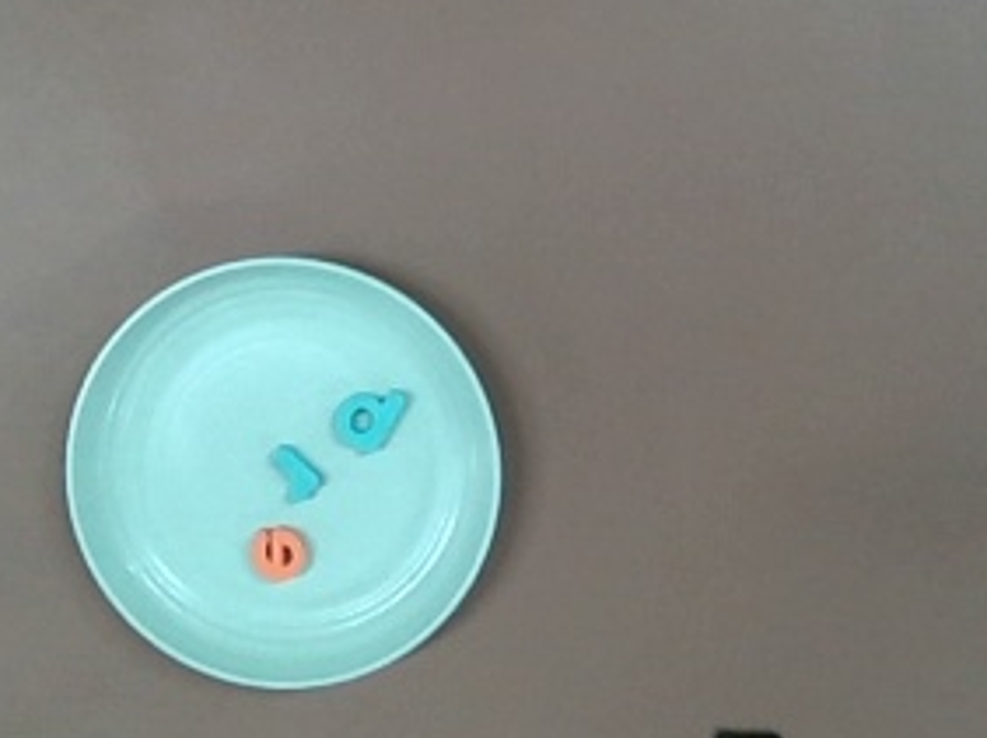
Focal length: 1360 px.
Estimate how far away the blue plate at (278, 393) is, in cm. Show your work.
Real span: about 19.7 cm
Opposite edges: (68, 473), (498, 473)
Span in pixels = 498 - 68 = 430 px
Depth = focal length * real span / span in pixels = 1360 * 19.7 / 430 = 62.3 cm
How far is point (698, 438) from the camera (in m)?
0.624
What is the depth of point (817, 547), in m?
0.624
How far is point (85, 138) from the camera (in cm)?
63.4
